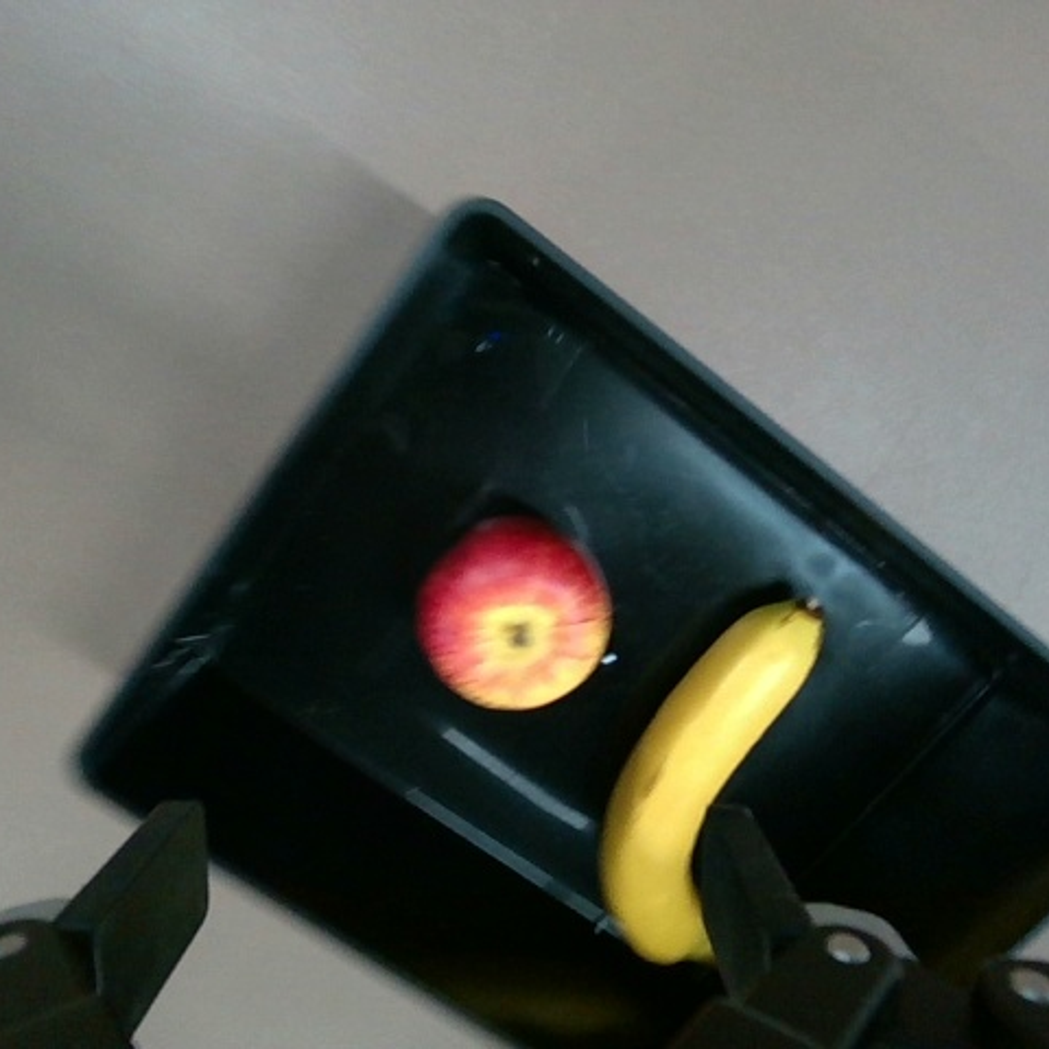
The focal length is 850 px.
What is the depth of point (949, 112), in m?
0.33
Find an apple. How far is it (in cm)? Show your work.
Pixel: (512, 602)
Opposite edges: (447, 685), (581, 551)
Apparent span = sqrt((581 - 447)^2 + (685 - 551)^2) = 190 px
Actual span: about 7.2 cm
Distance from the camera = focal length * actual span / apparent span = 850 * 7.2 / 190 = 32.2 cm
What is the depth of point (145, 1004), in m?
0.13
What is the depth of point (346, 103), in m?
0.33
